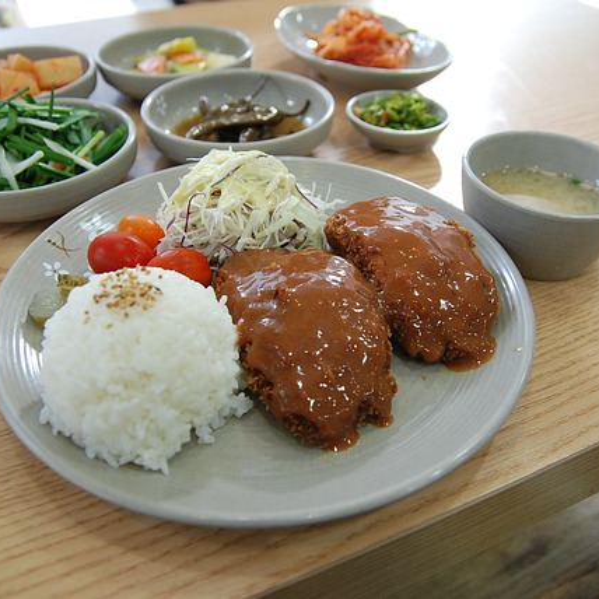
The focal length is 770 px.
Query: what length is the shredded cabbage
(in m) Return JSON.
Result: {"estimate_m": 0.105}
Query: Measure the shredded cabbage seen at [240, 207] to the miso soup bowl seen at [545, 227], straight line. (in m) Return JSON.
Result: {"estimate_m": 0.179}
